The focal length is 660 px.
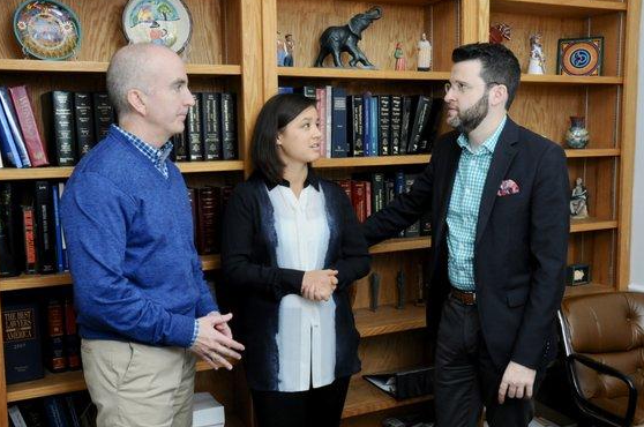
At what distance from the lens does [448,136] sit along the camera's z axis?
2.36m

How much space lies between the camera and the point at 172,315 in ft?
5.57

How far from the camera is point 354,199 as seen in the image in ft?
8.87

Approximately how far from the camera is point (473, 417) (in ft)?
7.26

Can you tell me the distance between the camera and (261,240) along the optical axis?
7.02ft

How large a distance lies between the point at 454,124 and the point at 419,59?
0.74 m

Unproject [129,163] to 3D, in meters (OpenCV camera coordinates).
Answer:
(-0.49, -0.13, 1.68)

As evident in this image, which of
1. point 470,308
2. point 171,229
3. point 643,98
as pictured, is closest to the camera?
point 171,229

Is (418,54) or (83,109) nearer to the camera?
(83,109)

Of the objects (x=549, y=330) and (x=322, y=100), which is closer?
(x=549, y=330)

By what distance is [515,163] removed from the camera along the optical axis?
2.07 m

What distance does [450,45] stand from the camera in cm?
280

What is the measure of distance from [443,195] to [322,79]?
0.83 m

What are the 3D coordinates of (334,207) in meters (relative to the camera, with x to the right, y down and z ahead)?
(0.04, -0.02, 2.26)

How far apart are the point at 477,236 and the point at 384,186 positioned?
29.7 inches

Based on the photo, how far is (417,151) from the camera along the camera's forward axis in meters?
2.80

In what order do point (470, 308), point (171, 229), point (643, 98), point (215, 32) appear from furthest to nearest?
point (643, 98), point (215, 32), point (470, 308), point (171, 229)

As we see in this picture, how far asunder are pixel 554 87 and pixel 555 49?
0.62ft

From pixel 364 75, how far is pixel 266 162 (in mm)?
632

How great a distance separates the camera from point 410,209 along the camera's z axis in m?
2.50

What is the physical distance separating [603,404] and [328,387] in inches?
45.2

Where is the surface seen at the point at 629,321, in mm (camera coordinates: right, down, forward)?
(1317, 462, 2838)
